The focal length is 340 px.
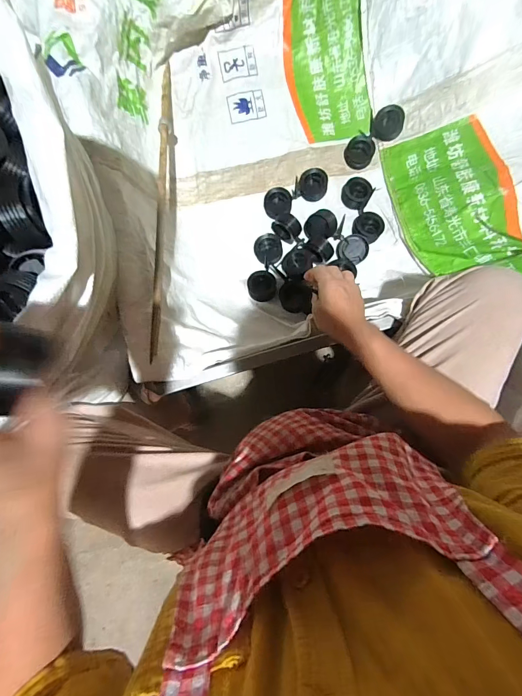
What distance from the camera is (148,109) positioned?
2.469ft

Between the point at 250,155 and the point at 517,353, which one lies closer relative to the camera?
the point at 517,353

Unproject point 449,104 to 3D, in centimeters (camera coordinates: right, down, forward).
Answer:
(37.9, -49.0, 68.0)

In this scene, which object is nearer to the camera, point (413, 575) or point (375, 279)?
point (413, 575)

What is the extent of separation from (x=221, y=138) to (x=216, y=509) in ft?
2.46

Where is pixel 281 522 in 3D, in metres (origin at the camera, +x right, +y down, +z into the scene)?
(0.015, 0.126, 0.243)

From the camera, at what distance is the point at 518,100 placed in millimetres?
636

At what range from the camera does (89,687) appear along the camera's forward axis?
0.786 ft

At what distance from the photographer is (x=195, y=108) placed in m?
0.76

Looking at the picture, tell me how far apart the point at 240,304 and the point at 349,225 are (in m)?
0.28

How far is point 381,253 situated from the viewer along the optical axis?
70.7 cm

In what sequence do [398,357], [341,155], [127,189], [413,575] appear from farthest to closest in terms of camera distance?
[341,155], [127,189], [398,357], [413,575]

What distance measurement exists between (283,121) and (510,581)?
0.85 meters

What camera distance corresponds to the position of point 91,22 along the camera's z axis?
0.63 m

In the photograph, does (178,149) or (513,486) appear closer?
(513,486)

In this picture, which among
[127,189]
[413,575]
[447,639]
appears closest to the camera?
[447,639]

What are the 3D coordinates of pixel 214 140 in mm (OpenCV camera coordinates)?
(-104, -464, 756)

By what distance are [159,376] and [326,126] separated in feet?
2.13

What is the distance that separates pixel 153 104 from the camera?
76.7 centimetres

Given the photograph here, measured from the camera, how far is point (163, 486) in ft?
1.41

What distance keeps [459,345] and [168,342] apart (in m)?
0.42

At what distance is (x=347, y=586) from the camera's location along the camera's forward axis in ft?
0.67

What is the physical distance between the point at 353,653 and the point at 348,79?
0.95 metres
